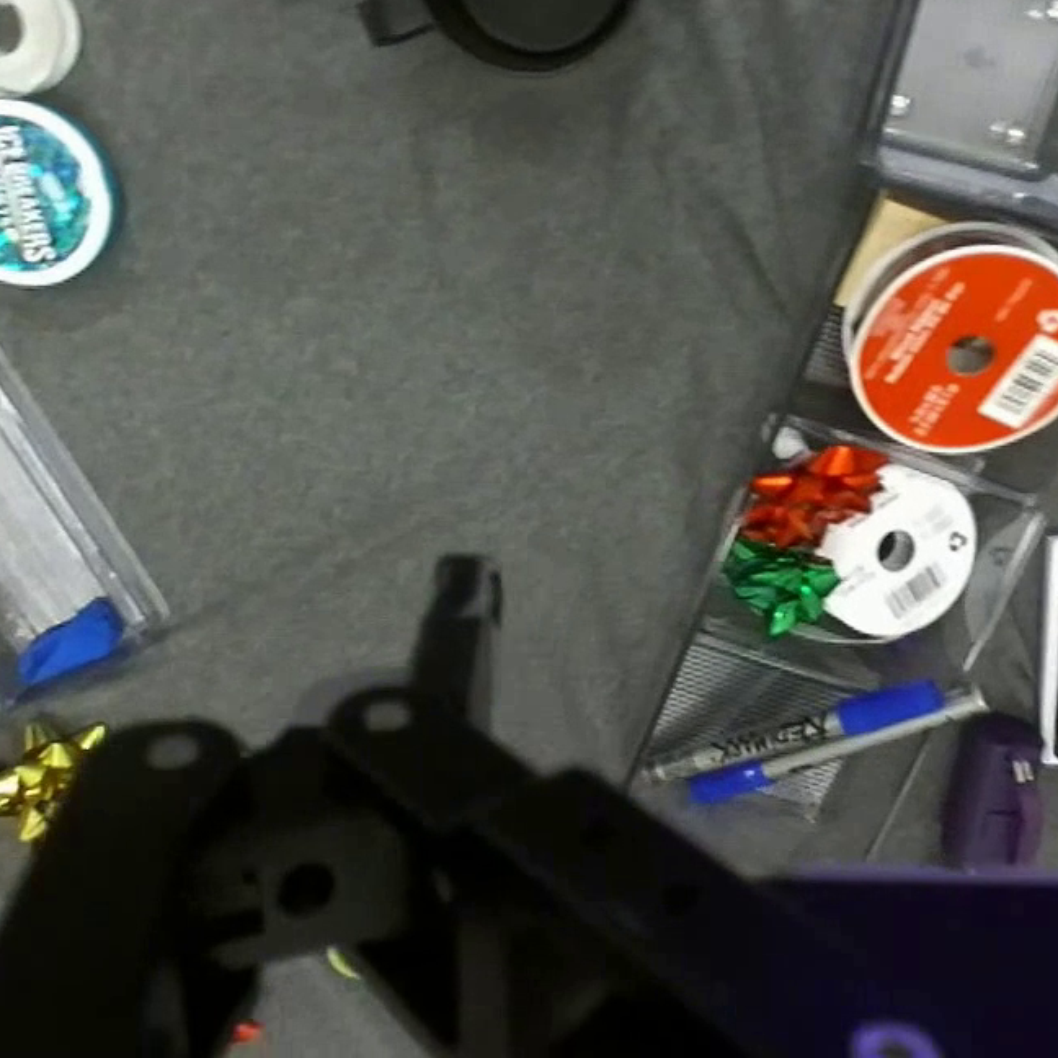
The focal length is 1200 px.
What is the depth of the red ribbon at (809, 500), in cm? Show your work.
Physical size ≈ 6.8 cm
Edge pixels: (741, 529), (877, 473)
Apparent size = √((877 − 741)² + (529 − 473)²) = 147 px
Distance = focal length × physical size ÷ apparent size = 1200 × 6.8 ÷ 147 = 55.5 cm
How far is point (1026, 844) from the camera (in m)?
0.612
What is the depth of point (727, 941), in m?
0.079
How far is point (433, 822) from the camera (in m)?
0.098
